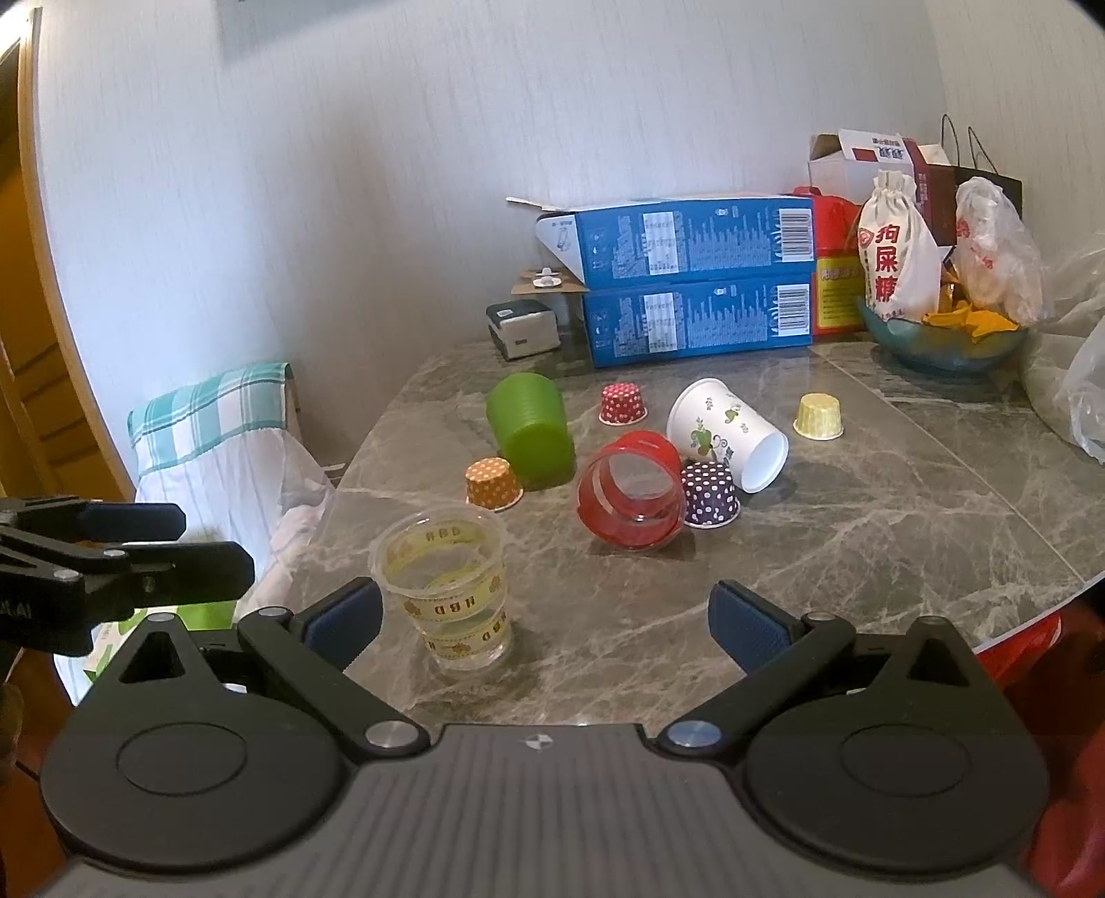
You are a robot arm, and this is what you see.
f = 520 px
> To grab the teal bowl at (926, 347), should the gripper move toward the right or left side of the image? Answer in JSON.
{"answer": "right"}
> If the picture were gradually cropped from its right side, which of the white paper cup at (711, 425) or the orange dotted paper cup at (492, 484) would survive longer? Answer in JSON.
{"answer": "the orange dotted paper cup"}
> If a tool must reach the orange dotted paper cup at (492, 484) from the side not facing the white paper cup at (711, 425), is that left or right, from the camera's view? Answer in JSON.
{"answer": "left"}
